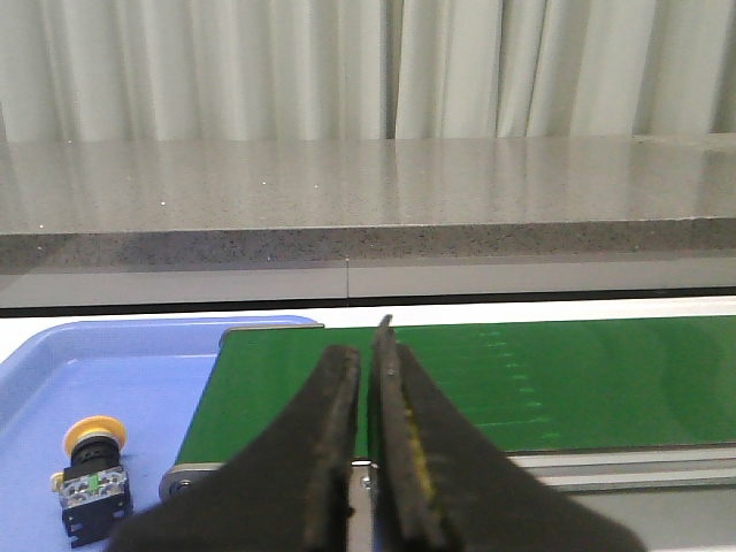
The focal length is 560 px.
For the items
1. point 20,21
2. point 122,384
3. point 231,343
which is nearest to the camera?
point 231,343

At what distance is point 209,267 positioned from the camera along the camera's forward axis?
0.612m

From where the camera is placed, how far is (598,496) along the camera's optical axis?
320 mm

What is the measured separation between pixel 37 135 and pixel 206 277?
77.1 cm

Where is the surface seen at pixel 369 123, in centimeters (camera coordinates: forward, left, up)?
(119.1, -0.2, 26.8)

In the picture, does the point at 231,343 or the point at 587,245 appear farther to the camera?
the point at 587,245

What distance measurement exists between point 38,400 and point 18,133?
2.849ft

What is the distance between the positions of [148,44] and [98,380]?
32.16 inches

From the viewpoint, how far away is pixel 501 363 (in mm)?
391

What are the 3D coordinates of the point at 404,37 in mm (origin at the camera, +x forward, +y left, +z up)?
(1134, -71, 427)

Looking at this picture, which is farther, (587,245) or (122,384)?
(587,245)

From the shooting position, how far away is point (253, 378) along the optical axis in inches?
14.88

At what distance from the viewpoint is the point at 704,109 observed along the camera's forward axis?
120.6cm

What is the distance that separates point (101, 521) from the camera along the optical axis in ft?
1.090

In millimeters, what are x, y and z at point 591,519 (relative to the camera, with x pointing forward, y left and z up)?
(61, -24, -29)

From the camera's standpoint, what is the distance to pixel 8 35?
1073 millimetres

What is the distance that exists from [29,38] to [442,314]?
1.003 metres

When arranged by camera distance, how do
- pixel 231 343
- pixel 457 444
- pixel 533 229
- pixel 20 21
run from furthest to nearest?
pixel 20 21
pixel 533 229
pixel 231 343
pixel 457 444

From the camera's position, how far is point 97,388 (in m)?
0.485

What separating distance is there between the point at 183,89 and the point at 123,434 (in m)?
0.915

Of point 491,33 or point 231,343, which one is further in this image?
point 491,33

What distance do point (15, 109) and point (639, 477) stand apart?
1235mm

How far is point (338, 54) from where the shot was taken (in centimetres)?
116.1
